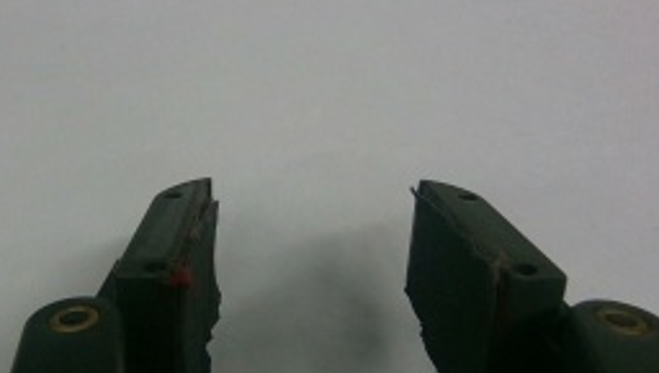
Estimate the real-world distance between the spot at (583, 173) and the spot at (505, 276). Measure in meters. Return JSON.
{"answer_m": 0.087}

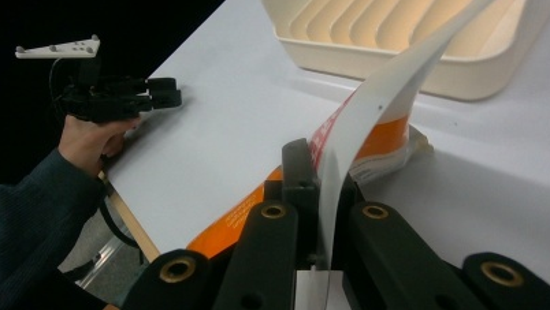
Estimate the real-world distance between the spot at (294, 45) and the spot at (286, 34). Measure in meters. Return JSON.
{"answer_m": 0.020}

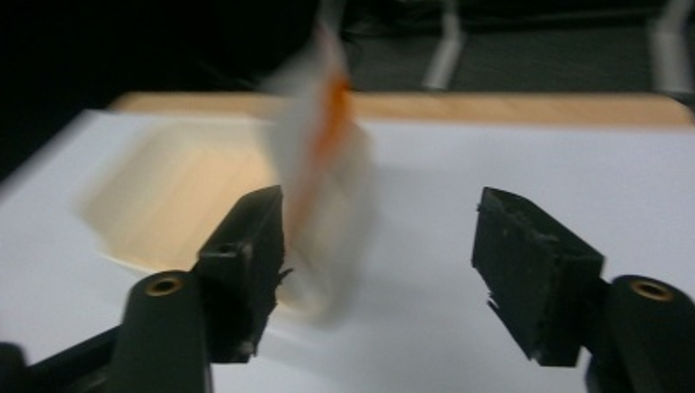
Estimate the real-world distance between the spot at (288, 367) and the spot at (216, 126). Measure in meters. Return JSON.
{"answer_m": 0.225}

